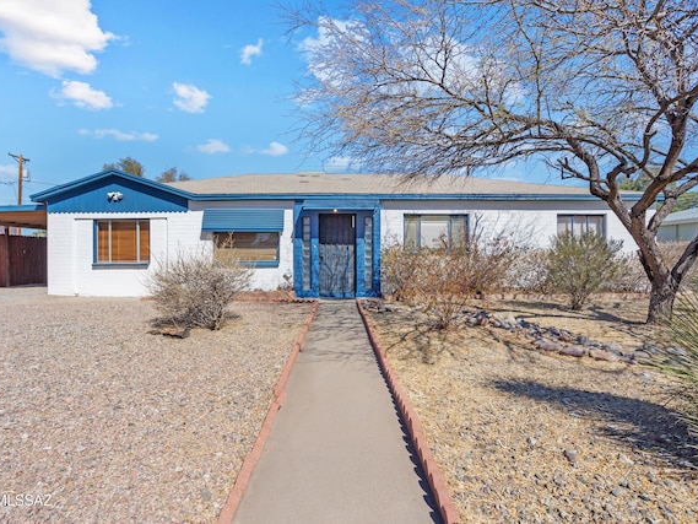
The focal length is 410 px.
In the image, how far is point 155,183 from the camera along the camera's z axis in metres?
12.2

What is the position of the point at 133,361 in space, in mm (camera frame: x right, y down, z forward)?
(-3022, 1388, 5718)

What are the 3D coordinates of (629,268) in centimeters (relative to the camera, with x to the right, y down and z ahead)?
(781, 17, 1174)

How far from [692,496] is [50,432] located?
4.94 m

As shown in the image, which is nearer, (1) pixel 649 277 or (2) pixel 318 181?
(1) pixel 649 277

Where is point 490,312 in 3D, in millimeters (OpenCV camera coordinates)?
(3273, 1167, 9712)

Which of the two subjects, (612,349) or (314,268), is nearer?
(612,349)

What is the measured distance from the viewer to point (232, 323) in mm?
8372

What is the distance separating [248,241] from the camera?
12573mm

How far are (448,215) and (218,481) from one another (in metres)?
10.9

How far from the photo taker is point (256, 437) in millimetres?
3682

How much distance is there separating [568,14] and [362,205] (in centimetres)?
727

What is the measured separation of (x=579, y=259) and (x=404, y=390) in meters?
6.81

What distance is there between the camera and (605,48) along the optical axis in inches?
227

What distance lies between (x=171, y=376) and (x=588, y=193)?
1298cm

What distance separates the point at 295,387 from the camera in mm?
5083

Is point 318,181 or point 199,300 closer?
point 199,300

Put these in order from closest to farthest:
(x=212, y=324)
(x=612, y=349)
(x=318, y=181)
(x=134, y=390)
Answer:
(x=134, y=390) → (x=612, y=349) → (x=212, y=324) → (x=318, y=181)

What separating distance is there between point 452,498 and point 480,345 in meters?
4.28

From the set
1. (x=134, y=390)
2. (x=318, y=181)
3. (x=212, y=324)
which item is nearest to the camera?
(x=134, y=390)

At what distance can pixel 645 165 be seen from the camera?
7942 millimetres

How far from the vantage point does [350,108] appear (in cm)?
696

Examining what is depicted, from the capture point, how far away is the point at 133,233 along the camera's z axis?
1254cm
